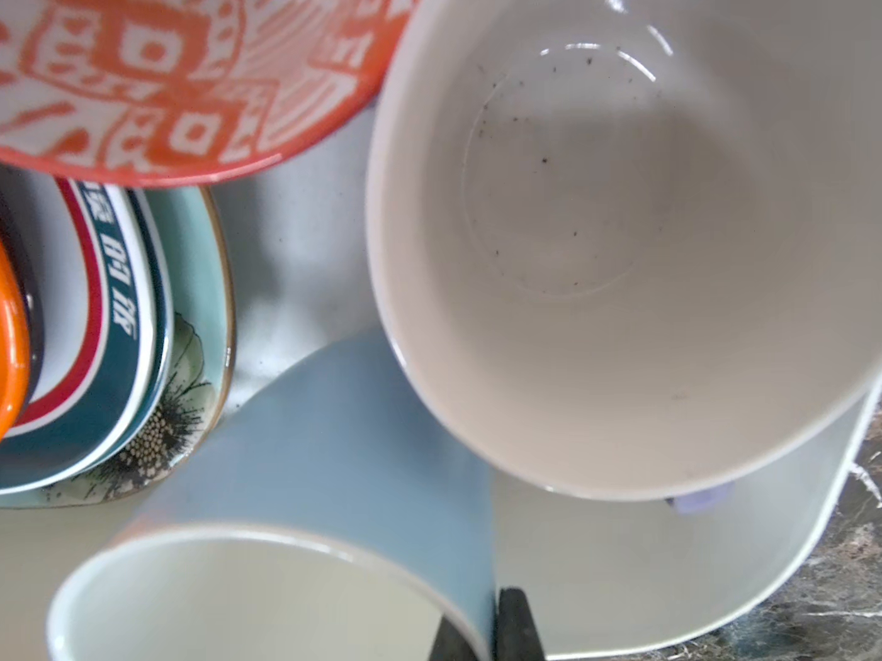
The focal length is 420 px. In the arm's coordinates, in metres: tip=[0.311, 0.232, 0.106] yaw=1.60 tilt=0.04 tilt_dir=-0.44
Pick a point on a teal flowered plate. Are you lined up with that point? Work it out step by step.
Teal flowered plate: pixel (185, 365)
Going straight down, the gripper lands at: (484, 575)
Error right in the image ≈ -0.103 m
Error up in the image ≈ 0.023 m
Image right, in the arm's axes = (cos(yaw), sin(yaw)) = (cos(1.60), sin(1.60)) = (-0.029, 1.000)
Image up, in the arm's axes = (-sin(yaw), cos(yaw)) = (-1.000, -0.029)
Move = error right × image right + error up × image up = -0.103 × (-0.029, 1.000) + 0.023 × (-1.000, -0.029) = (-0.020, -0.104) m
Target = tip + move = (0.311, 0.232) + (-0.020, -0.104) = (0.291, 0.128) m
Distance to move = √((-0.020)² + (-0.104)²) = 0.106 m
Lined up (within 0.02 m)? 0.106 ≥ 0.02, so no
